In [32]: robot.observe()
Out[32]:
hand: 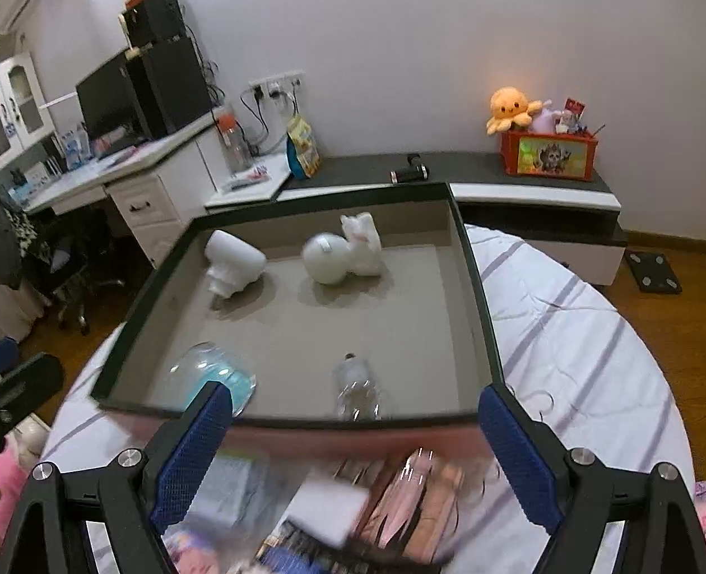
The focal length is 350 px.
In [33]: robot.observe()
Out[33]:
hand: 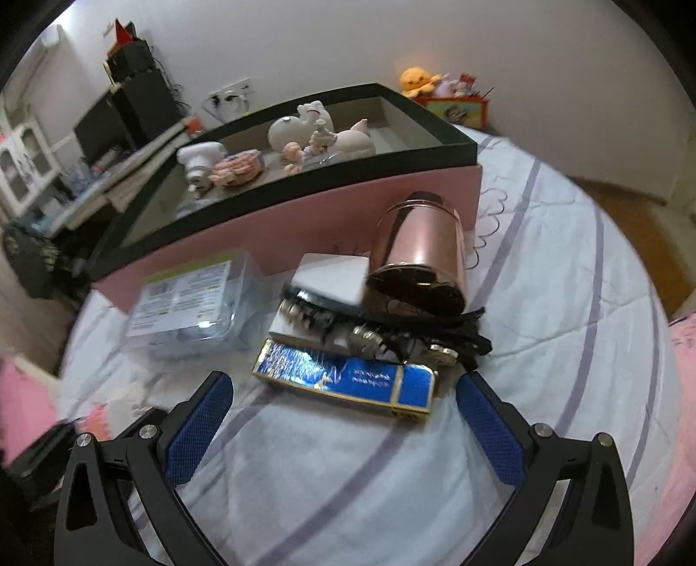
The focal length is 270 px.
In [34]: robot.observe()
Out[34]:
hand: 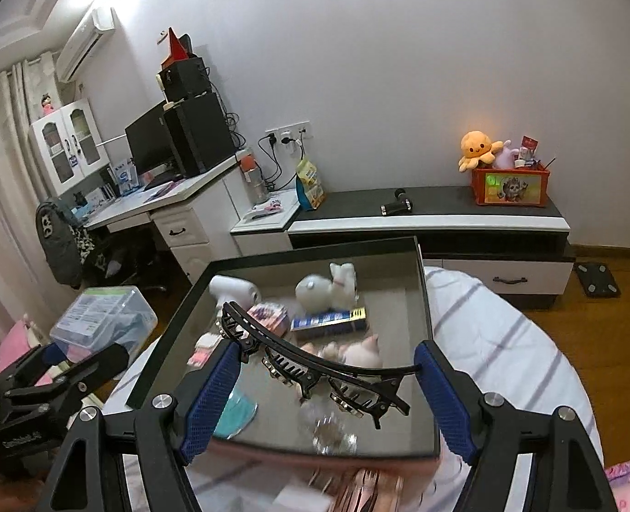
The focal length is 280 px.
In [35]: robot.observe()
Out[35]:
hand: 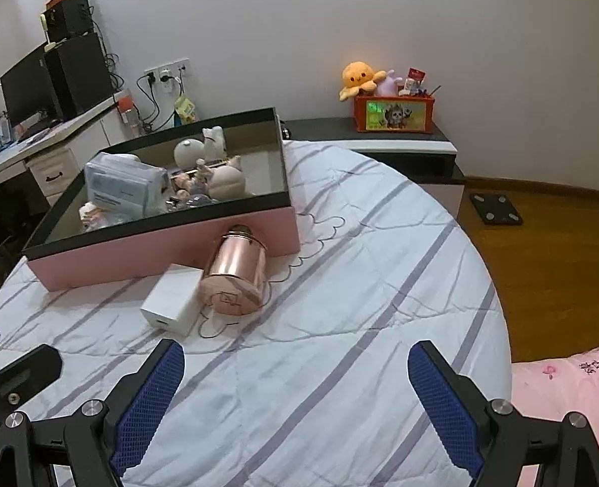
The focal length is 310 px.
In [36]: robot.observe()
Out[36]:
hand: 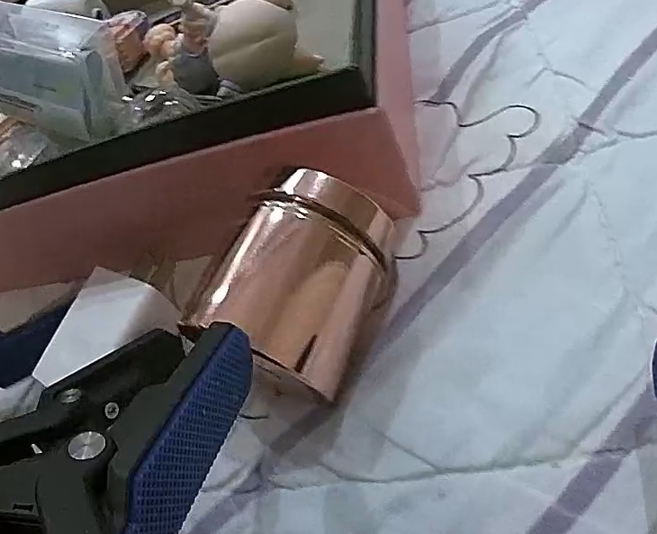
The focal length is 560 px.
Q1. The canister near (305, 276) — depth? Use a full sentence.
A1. The camera is separated from the canister near (305, 276) by 5.7 in.

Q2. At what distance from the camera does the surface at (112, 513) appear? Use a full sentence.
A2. Seen from the camera, the surface at (112, 513) lies at a depth of 2.9 in.

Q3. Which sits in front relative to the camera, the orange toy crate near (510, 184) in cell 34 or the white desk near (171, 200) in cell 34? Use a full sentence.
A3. Looking at the orange toy crate near (510, 184) in cell 34 and the white desk near (171, 200) in cell 34, the camera sits closer to the orange toy crate.

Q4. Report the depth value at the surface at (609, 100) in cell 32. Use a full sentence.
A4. The photo places the surface at (609, 100) in cell 32 at a depth of 35.5 in.

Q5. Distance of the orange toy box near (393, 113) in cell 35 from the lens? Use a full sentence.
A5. In camera coordinates, the orange toy box near (393, 113) in cell 35 has a depth of 45.0 in.

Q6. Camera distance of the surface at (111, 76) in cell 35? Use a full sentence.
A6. The distance from the camera to the surface at (111, 76) in cell 35 is 47.2 in.

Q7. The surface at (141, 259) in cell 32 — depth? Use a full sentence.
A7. In camera coordinates, the surface at (141, 259) in cell 32 has a depth of 74.1 in.

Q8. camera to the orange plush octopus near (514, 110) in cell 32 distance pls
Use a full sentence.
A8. From where the picture was taken, the orange plush octopus near (514, 110) in cell 32 is about 36.4 in away.

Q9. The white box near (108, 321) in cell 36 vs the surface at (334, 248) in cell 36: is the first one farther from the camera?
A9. yes

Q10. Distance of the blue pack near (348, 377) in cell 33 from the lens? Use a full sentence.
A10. The camera sees the blue pack near (348, 377) in cell 33 at a depth of 4.1 in.

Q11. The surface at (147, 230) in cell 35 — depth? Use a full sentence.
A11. From where the picture was taken, the surface at (147, 230) in cell 35 is about 9.0 in away.

